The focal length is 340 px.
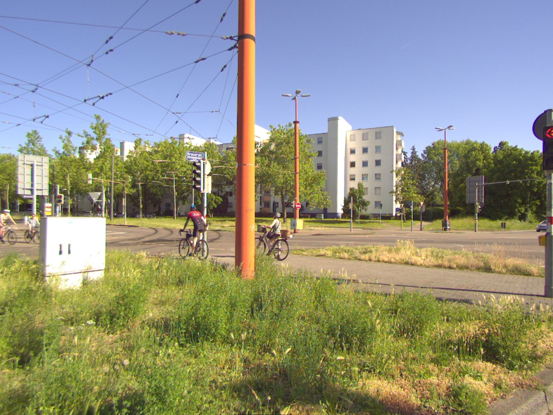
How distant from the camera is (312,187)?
53.8 metres

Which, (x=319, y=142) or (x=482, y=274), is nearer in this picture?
(x=482, y=274)

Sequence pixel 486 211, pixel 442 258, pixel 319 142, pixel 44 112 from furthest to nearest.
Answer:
1. pixel 319 142
2. pixel 486 211
3. pixel 44 112
4. pixel 442 258

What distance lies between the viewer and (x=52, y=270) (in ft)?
20.3

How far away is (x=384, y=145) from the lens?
233 feet

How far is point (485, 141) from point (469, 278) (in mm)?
82394

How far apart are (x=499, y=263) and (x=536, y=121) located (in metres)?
4.46

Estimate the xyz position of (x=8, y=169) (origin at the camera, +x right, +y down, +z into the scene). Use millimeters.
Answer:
(-41312, -5573, 50897)

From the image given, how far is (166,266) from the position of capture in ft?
25.6

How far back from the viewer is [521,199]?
61.3m

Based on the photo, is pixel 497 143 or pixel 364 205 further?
pixel 497 143

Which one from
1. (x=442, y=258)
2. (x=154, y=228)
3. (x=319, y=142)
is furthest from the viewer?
(x=319, y=142)

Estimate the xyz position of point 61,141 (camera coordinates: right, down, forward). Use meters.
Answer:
(-31.63, -9.23, 48.84)

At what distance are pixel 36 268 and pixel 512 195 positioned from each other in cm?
6602

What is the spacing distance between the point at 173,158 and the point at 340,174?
35.5 metres

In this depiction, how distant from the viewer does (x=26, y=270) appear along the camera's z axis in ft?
20.8

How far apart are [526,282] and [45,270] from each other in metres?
10.2

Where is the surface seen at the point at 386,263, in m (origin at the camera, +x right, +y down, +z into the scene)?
(3.36, 1.65, 10.51)

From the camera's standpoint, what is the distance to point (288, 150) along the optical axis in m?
53.8

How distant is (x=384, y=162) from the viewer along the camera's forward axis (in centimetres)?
7093

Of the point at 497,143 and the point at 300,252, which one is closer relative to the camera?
the point at 300,252

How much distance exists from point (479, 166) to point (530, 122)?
214 feet

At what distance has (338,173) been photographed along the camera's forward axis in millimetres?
71233
